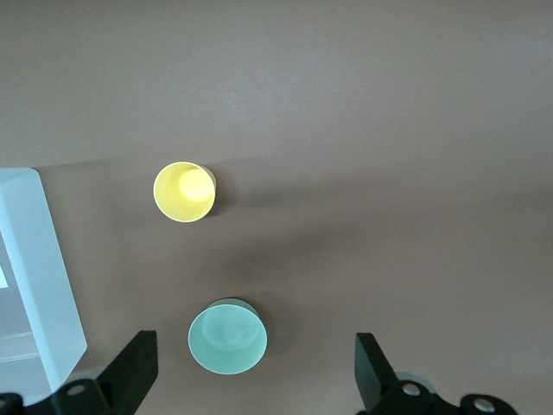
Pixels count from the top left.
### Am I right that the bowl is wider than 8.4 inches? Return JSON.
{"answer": false}

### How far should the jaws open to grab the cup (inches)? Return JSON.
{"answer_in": 3.3}

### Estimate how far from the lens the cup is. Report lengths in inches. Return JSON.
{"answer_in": 18.8}

